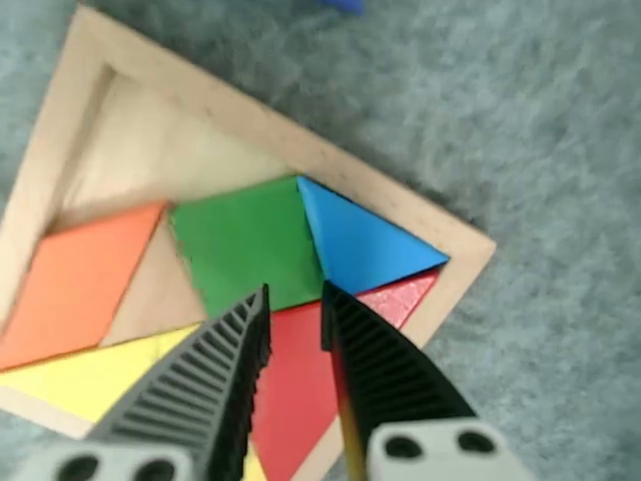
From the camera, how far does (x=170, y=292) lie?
12.6cm

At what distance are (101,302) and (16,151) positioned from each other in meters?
0.045

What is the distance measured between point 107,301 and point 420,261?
0.085 m

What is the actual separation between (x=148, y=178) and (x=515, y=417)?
133mm

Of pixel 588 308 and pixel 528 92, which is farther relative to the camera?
pixel 588 308

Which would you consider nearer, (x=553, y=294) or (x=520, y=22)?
(x=520, y=22)

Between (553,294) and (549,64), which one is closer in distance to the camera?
(549,64)

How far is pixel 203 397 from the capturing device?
0.086m

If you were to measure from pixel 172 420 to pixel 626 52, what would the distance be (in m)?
0.117

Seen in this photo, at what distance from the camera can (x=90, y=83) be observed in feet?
0.334

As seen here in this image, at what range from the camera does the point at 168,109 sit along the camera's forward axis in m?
0.107

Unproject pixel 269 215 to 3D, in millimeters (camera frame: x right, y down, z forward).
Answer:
(-10, -5, 116)

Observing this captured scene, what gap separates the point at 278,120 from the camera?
10.5cm

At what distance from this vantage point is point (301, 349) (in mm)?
131

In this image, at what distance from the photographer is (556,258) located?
121 millimetres

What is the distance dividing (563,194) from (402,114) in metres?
0.046

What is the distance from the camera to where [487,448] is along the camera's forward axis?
0.246ft

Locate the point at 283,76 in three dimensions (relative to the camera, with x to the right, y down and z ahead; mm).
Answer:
(-6, -36, 105)

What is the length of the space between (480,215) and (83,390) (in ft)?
0.404

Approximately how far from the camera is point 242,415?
0.095 metres

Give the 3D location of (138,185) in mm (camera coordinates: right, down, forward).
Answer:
(-44, -13, 116)
